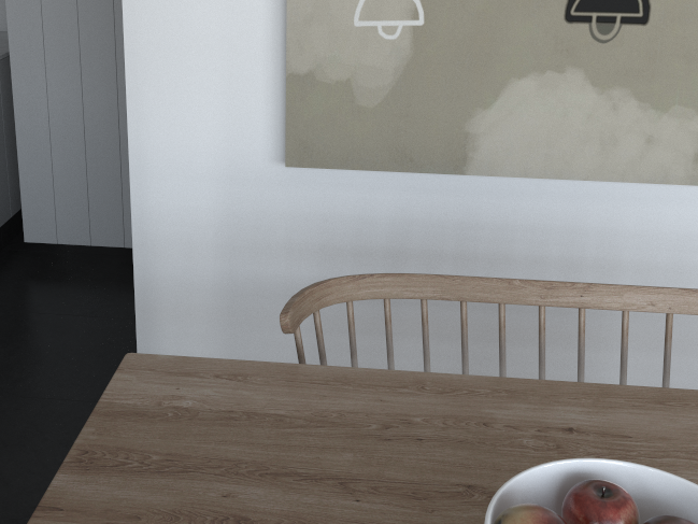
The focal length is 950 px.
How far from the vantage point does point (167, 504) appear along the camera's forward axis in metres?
1.39

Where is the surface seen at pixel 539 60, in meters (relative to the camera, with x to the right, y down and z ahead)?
(0.50, -0.53, 2.47)

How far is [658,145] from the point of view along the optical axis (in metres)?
2.55

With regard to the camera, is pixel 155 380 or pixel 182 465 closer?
pixel 182 465

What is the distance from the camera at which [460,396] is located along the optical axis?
5.49 ft

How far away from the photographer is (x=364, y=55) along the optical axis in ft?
8.20

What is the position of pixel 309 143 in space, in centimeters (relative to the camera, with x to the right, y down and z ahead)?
(-11, -33, 261)

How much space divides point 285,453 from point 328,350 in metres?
1.42

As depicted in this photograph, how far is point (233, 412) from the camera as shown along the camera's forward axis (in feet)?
5.26

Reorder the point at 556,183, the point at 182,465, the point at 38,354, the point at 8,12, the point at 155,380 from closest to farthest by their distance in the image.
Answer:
the point at 182,465, the point at 155,380, the point at 556,183, the point at 38,354, the point at 8,12

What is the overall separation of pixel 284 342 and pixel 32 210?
5.76 feet

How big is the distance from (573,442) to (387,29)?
1.30 metres

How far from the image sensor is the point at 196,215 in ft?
9.12

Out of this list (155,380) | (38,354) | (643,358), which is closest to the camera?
(155,380)

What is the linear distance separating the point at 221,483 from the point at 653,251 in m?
1.71

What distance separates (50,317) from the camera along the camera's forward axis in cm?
378

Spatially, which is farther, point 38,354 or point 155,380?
point 38,354

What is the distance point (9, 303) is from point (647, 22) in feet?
8.94

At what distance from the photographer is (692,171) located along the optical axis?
2.57 metres

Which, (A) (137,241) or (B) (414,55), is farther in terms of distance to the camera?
(A) (137,241)

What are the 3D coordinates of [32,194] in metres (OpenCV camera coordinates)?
(-1.38, -0.29, 4.10)

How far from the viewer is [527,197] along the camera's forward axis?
2.69 meters

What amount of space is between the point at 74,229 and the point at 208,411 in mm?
2758
